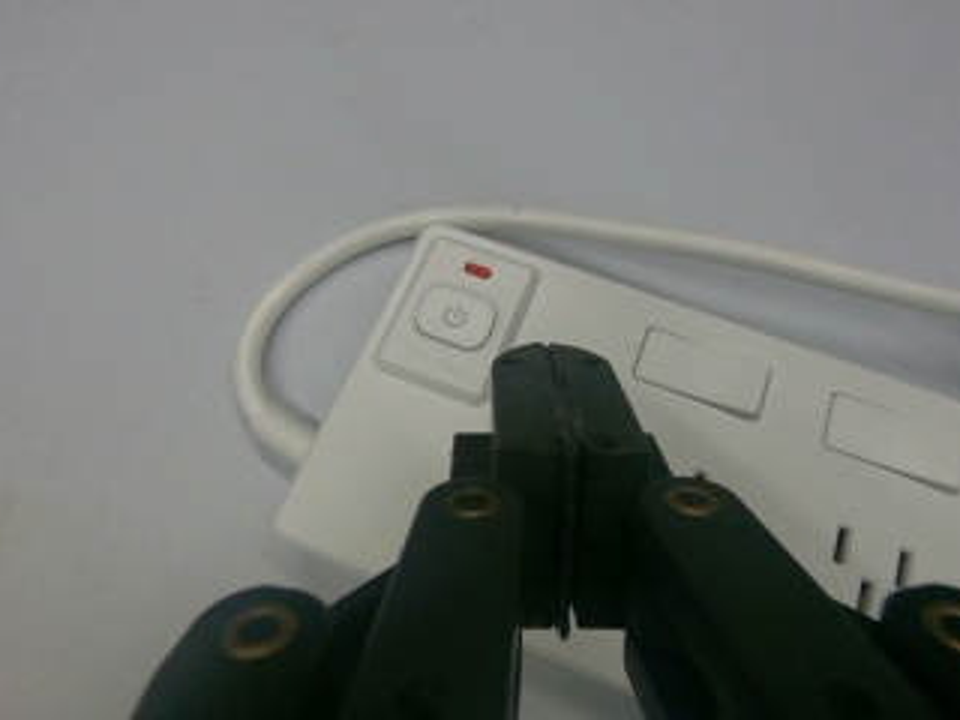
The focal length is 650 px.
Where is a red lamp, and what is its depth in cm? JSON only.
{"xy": [478, 271], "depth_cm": 16.2}
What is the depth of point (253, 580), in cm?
16.1
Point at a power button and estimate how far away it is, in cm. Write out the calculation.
Position in the image: (451, 319)
Endpoints: (417, 305), (491, 329)
Apparent size = √((491 − 417)² + (329 − 305)²) = 78 px
True size ≈ 1.9 cm
Distance = focal length × true size / apparent size = 650 × 1.9 / 78 = 15.8 cm
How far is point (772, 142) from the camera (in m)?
0.207
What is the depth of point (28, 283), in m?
0.196
